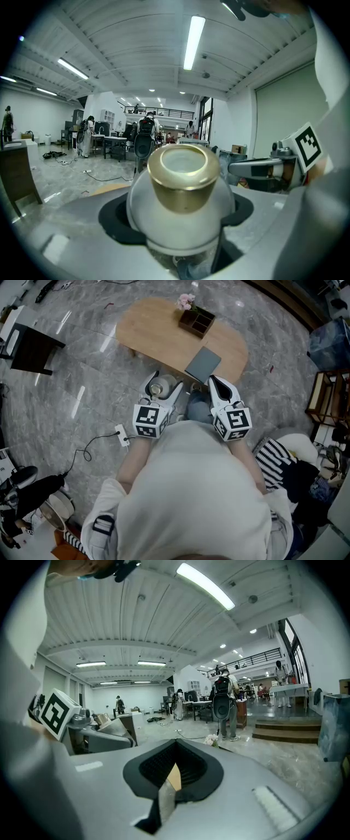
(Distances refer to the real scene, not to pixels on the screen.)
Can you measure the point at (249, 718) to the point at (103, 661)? 486 cm.
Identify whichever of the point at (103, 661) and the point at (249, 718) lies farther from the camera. The point at (103, 661).
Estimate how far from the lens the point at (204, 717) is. 313 cm.
